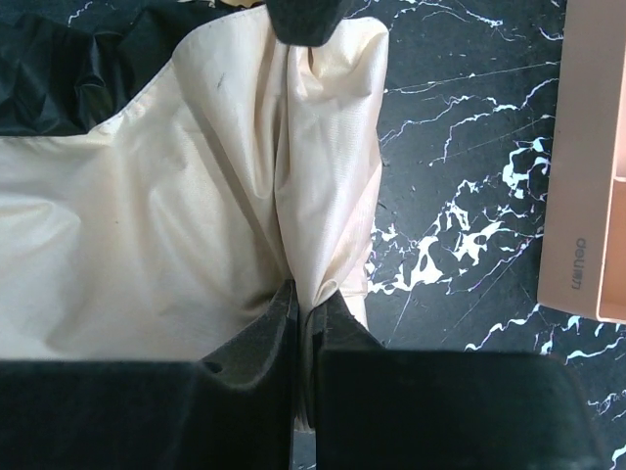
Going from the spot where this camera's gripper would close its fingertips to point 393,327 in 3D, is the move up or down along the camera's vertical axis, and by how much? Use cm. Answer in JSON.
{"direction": "down", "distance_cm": 3.3}

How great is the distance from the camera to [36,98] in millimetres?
150

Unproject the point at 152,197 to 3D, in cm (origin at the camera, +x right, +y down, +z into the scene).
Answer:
(-5.4, -1.3, 14.6)

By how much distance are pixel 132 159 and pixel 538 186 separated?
239mm

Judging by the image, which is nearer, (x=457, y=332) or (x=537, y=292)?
(x=457, y=332)

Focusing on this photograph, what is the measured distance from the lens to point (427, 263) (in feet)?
0.79

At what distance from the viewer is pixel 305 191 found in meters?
0.12

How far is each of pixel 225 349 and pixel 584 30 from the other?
288mm

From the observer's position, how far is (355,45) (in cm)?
13.3

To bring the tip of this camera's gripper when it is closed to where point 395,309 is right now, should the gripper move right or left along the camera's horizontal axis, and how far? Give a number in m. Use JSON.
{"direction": "right", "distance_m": 0.048}

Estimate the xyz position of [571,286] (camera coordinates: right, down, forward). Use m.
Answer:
(0.159, 0.032, 0.251)

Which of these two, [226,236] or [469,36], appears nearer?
[226,236]

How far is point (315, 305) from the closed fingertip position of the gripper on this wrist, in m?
0.04

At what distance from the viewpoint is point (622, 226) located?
280mm

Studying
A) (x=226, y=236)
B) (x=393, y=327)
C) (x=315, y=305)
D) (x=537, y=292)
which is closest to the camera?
(x=315, y=305)

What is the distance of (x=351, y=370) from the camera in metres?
0.03

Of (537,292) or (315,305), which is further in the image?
(537,292)

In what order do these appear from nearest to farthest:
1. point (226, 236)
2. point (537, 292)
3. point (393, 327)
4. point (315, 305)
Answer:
point (315, 305), point (226, 236), point (393, 327), point (537, 292)

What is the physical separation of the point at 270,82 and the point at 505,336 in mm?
223

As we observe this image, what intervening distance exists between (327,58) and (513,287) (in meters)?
0.20

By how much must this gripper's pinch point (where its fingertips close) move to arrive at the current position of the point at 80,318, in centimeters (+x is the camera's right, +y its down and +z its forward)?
(-8.3, 1.1, 0.6)

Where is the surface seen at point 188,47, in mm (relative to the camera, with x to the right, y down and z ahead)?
(-37, -55, 127)

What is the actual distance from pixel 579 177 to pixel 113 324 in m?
0.26

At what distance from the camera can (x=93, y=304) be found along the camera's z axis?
154mm

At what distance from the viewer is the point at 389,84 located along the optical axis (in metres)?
0.22

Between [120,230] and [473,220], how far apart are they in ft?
0.63

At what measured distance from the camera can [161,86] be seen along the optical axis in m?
0.15
